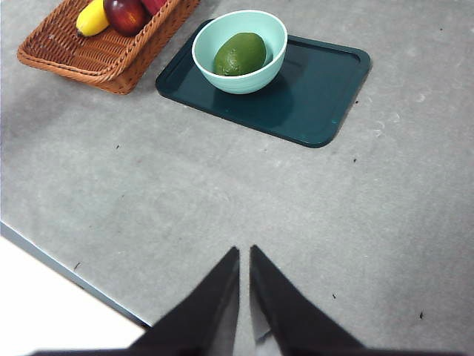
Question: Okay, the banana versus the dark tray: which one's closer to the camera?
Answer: dark tray

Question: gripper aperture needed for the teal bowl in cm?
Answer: 11.9

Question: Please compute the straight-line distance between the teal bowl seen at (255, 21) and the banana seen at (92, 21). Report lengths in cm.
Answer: 26.8

